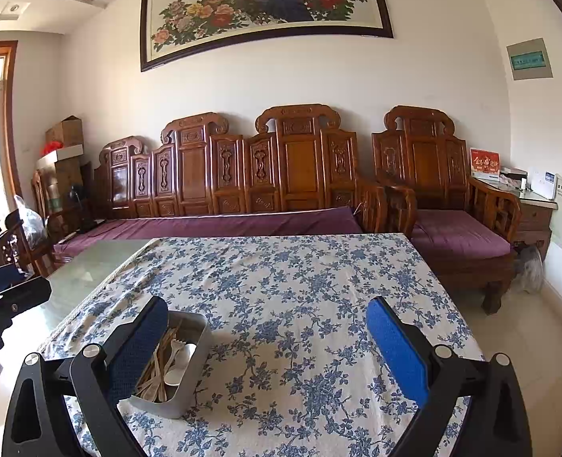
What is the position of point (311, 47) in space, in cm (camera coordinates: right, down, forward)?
(21.2, -115.1, 124.7)

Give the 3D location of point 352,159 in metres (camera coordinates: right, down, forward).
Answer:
(0.431, -0.414, 1.397)

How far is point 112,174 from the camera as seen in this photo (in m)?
1.657

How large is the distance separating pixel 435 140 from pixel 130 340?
1.714 metres

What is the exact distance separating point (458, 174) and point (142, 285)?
1790mm

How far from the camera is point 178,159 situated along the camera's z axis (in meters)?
1.551

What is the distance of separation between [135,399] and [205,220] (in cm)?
125.3

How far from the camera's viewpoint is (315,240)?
2.720 feet

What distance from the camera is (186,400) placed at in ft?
0.952

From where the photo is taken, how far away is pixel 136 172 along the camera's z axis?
1.616 m

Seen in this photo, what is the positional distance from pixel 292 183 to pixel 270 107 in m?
0.504

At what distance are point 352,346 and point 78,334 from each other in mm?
624

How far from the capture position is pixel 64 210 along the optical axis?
1362 millimetres

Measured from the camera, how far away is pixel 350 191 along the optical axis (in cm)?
142.6

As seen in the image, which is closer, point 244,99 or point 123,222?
point 244,99

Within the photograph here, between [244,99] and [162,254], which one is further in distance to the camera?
[244,99]

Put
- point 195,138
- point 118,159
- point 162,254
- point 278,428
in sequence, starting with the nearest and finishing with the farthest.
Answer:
point 278,428
point 162,254
point 195,138
point 118,159

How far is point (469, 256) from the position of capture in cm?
83.0

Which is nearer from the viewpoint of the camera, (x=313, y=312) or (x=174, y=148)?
(x=313, y=312)

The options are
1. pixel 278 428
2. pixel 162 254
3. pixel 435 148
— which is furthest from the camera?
pixel 435 148

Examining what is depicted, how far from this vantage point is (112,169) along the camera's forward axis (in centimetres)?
164.7

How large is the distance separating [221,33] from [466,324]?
1917 millimetres

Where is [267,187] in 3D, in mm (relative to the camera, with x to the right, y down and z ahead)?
(-81, -252, 1493)
